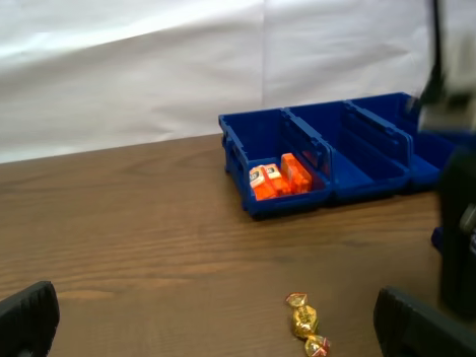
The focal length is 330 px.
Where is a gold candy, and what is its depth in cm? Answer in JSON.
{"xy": [304, 314], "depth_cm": 26.8}
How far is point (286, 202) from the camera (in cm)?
38.1
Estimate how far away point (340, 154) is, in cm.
51.0
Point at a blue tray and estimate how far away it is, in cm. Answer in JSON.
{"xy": [359, 147], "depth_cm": 46.6}
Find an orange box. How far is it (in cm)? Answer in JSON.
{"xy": [298, 176], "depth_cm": 40.4}
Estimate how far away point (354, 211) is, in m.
0.40
